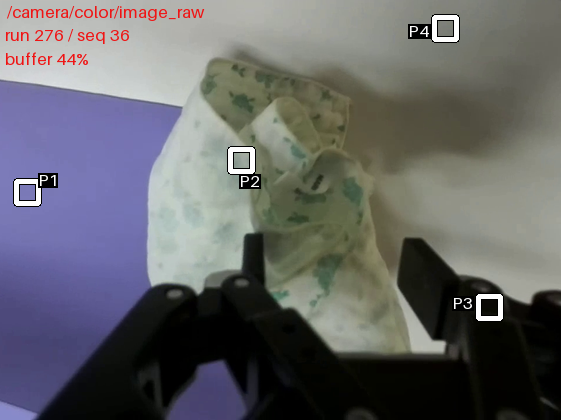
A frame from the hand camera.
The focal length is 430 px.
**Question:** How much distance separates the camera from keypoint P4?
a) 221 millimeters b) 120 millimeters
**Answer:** a

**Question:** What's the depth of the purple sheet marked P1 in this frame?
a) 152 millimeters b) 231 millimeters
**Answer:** b

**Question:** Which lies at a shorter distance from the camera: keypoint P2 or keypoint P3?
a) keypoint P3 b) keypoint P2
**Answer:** a

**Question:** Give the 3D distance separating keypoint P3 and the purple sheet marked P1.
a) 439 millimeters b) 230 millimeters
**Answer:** b

